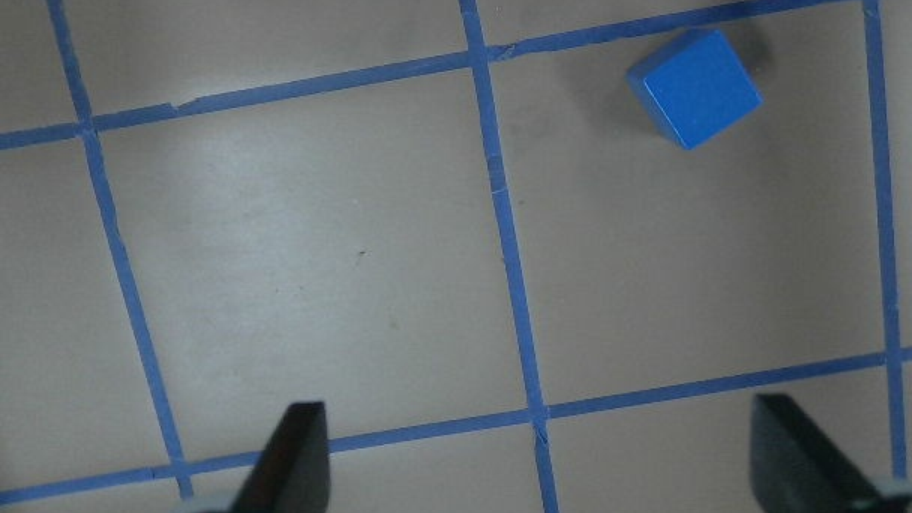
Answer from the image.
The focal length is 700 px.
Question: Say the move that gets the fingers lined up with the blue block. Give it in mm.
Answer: 101mm right and 73mm up, then it's aligned.

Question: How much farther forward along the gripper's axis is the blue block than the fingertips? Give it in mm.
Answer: 225mm.

